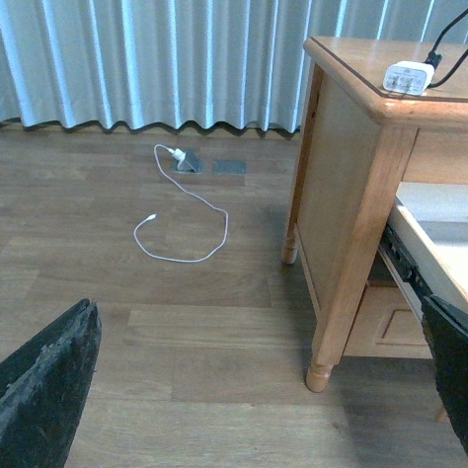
What translation, sideways and vertical only, points the jaws at the charger at <410, 77>? Roughly is fine.
=> Right 177 millimeters and up 12 millimeters.
how far ahead of the gripper tips is the charger at <410, 77> along its axis
Roughly is fine.
=> 323 millimeters.
